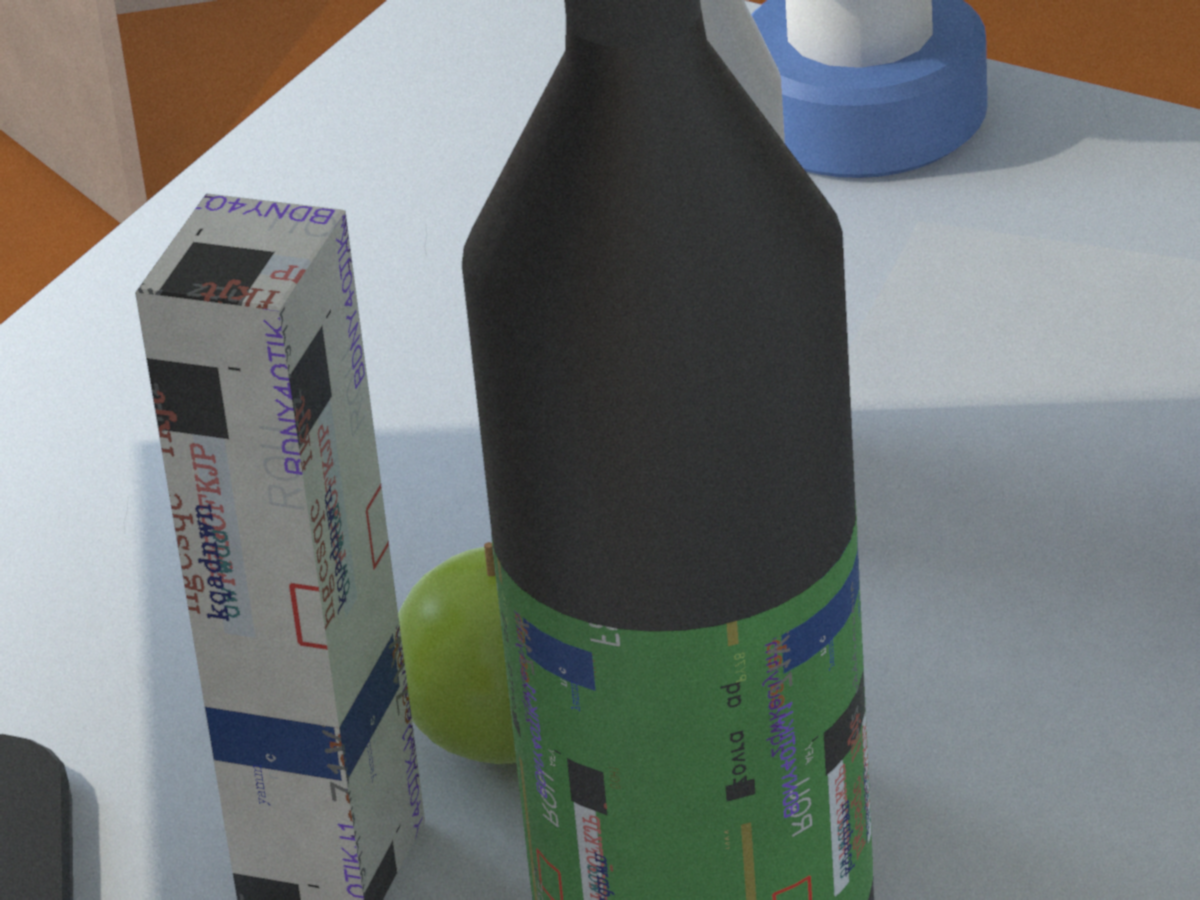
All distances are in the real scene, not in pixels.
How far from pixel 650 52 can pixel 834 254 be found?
0.230ft

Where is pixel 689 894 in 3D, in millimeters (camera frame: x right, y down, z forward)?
(22, 108, 1020)

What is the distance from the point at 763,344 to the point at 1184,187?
0.488 meters

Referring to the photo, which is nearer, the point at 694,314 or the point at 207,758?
the point at 694,314

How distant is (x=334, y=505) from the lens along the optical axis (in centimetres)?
106.0

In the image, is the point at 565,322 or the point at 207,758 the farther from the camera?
the point at 207,758

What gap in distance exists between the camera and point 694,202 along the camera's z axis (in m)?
0.922

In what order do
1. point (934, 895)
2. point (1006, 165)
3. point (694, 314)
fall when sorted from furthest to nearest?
point (1006, 165) → point (934, 895) → point (694, 314)

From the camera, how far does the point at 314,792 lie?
110.1cm

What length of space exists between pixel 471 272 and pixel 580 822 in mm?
149

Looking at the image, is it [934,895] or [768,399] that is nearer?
[768,399]

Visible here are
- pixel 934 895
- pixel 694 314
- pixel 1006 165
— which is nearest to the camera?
pixel 694 314

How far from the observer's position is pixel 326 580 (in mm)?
1062

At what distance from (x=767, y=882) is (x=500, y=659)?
0.145m

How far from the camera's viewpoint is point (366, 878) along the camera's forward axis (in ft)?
3.673

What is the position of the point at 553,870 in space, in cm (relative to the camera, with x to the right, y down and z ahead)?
(-1.2, 10.4, 104.0)

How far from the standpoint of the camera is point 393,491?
1.286m

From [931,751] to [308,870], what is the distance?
0.179 m

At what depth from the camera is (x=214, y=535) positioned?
1058mm

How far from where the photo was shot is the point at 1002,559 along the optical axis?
123.5 centimetres

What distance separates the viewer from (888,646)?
120.6 centimetres

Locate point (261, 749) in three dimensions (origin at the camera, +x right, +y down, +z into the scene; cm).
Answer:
(-8.9, 7.9, 109.8)

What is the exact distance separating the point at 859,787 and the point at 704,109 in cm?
20.0
